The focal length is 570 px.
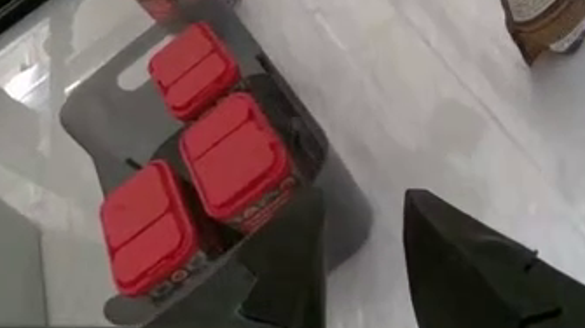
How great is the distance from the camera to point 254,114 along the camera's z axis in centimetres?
29.6

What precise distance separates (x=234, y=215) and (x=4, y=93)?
0.457m

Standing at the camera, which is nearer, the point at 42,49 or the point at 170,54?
the point at 170,54

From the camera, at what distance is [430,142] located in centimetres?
34.0

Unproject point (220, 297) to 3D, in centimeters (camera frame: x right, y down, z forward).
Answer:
(-0.8, 1.5, 6.5)

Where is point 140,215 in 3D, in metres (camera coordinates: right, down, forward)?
(-0.078, 0.026, 0.296)

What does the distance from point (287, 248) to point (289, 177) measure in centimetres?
20.0

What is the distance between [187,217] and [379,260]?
0.110 meters

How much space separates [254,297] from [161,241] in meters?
0.225

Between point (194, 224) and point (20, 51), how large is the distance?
1.570 feet

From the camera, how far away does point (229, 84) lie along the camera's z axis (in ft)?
1.062

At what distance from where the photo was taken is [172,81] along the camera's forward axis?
0.341 meters

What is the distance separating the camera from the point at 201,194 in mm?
287

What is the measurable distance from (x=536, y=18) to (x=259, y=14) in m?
0.249

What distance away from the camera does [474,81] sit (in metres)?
0.345

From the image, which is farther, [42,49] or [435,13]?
[42,49]

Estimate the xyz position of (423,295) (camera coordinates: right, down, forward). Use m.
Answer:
(0.022, 0.022, 0.094)

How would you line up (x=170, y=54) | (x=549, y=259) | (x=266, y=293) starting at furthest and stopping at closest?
1. (x=170, y=54)
2. (x=549, y=259)
3. (x=266, y=293)

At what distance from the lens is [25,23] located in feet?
2.235

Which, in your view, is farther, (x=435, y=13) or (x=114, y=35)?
(x=114, y=35)

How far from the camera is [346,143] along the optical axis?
369 mm

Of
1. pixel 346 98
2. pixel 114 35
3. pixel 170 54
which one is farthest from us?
pixel 114 35

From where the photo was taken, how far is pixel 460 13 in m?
0.375
